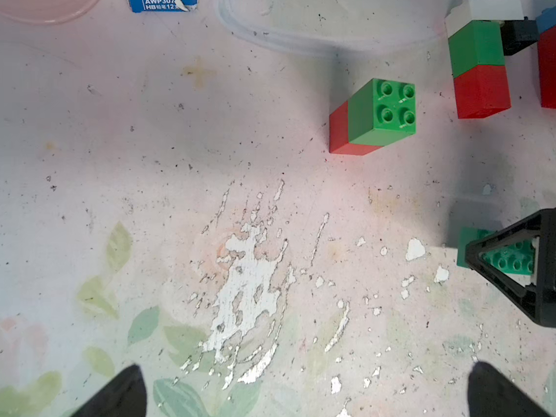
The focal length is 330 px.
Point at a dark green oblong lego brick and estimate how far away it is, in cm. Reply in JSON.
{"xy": [383, 115], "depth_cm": 21.1}
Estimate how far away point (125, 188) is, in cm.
23.3
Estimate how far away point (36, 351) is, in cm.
21.1
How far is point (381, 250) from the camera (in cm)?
28.7
